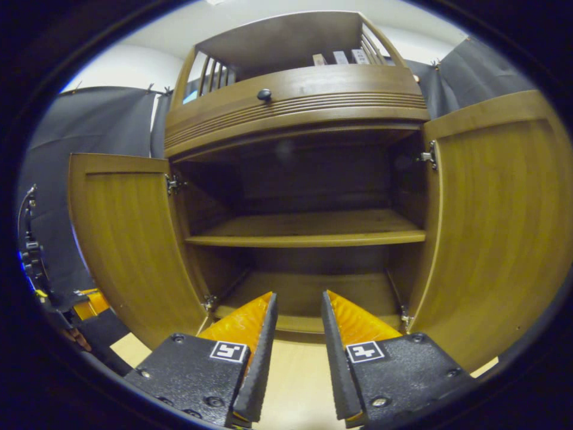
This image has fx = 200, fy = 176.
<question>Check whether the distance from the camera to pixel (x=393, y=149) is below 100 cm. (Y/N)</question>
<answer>Y</answer>
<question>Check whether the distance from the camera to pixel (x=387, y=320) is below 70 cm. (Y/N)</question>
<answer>Y</answer>
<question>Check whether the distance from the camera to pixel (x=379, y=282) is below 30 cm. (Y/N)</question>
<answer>N</answer>
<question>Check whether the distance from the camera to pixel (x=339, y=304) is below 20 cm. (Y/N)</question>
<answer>Y</answer>
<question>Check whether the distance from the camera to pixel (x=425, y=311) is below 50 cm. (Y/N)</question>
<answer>Y</answer>
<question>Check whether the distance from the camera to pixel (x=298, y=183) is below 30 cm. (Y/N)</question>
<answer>N</answer>
